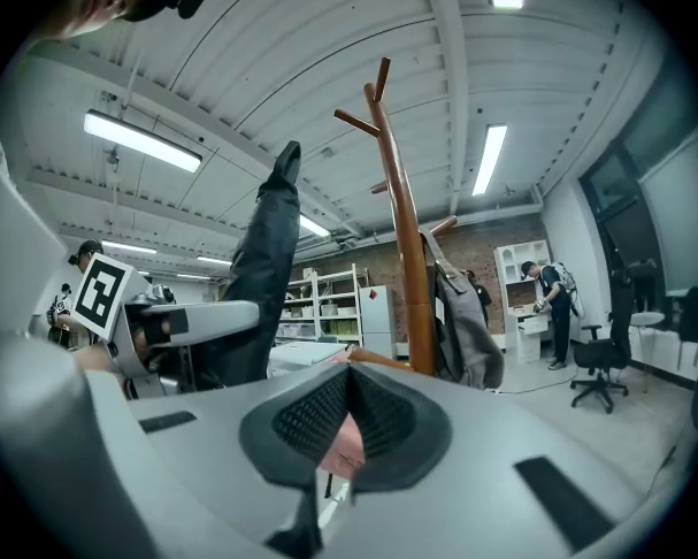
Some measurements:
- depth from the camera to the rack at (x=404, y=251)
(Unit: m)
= 0.202
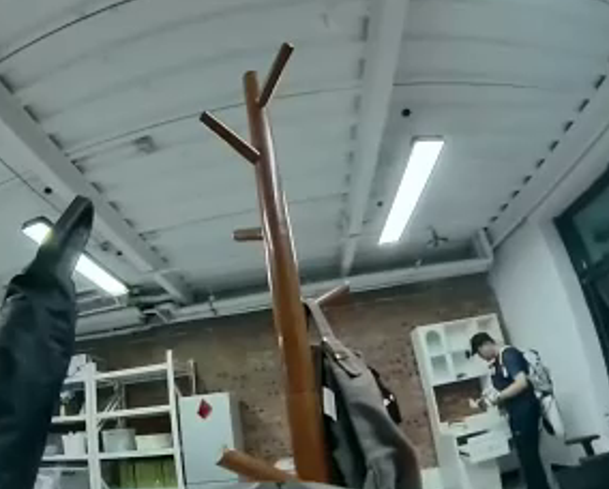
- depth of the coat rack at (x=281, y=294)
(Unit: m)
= 0.309
